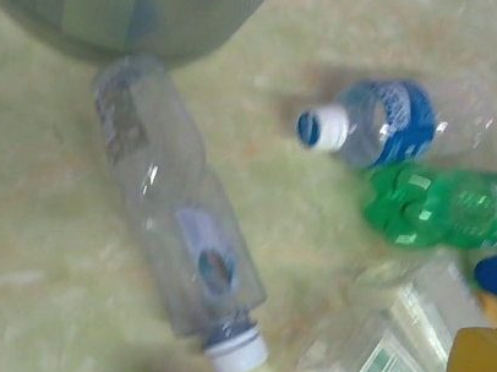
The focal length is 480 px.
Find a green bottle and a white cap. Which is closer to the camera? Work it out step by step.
Green bottle: at (421, 207), depth ≈ 31.9 cm
White cap: at (236, 355), depth ≈ 24.7 cm
Compare the depths: 24.7 < 31.9
Closer: white cap
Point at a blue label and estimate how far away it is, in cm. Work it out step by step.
Pixel: (405, 100)
Opposite edges: (399, 80), (405, 158)
Apparent span = sqrt((405 - 399)^2 + (158 - 80)^2) = 78 px
True span ≈ 5.4 cm
Depth = focal length * true span / apparent span = 480 * 5.4 / 78 = 33.2 cm
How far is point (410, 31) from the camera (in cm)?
46.0
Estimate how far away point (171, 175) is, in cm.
25.8
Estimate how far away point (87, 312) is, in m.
0.26
